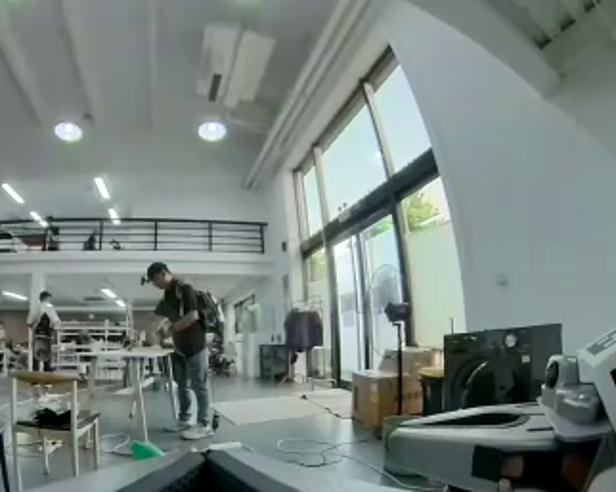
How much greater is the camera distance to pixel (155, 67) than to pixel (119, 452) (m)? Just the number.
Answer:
3.20
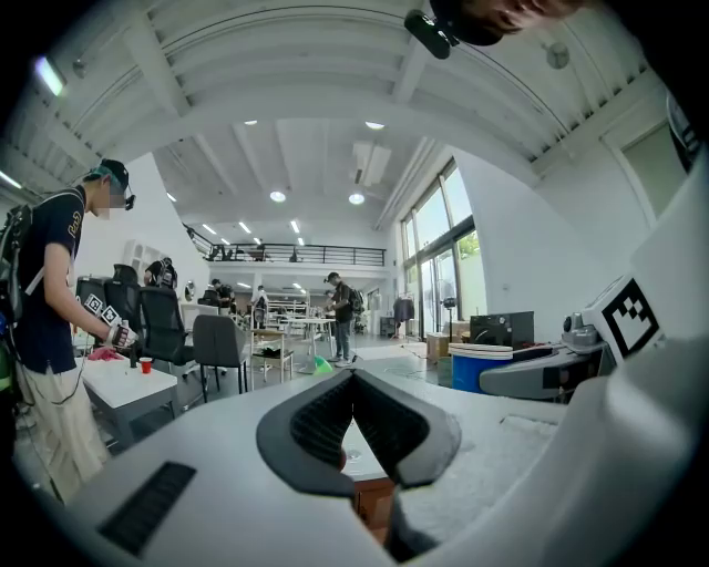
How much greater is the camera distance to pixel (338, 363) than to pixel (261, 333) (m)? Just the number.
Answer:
1.10
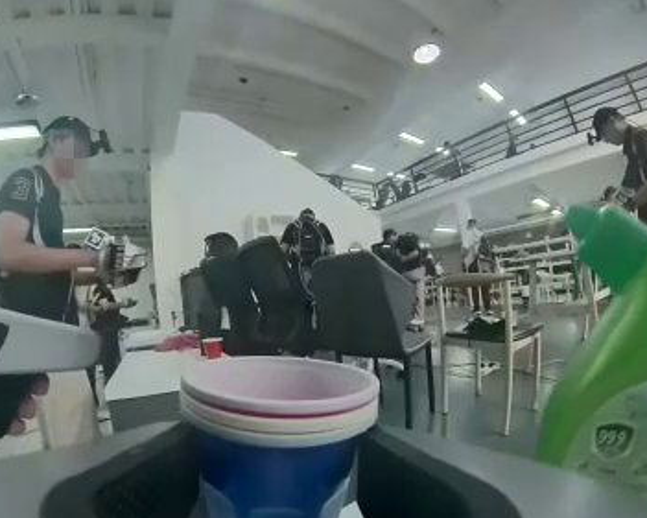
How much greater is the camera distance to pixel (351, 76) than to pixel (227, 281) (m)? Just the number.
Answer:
4.82
